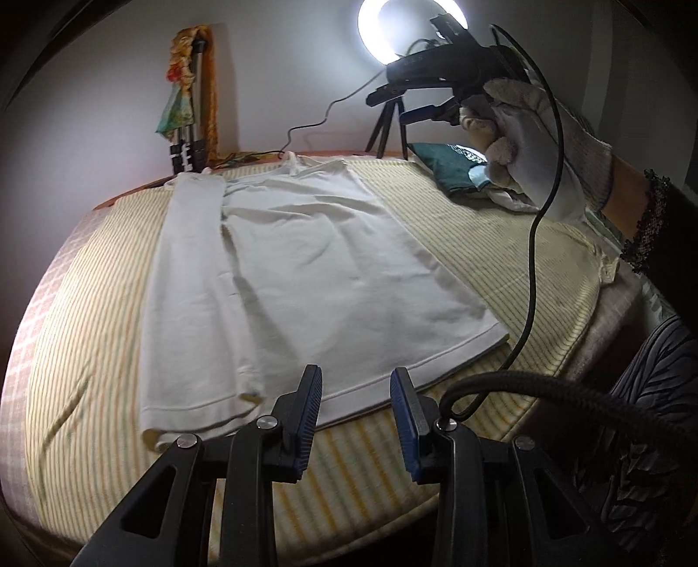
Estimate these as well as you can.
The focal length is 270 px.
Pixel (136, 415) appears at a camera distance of 125 millimeters.
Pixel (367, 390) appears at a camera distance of 161 millimeters.
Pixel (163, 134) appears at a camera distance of 348 millimeters.
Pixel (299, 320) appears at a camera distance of 197 millimeters.
